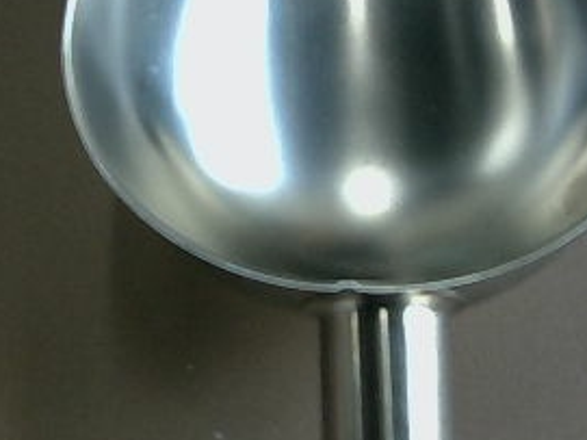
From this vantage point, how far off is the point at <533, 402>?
0.18 m
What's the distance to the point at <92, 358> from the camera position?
0.19 m
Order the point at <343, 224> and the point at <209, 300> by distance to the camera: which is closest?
the point at <343, 224>
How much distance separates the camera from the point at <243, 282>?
0.13 m
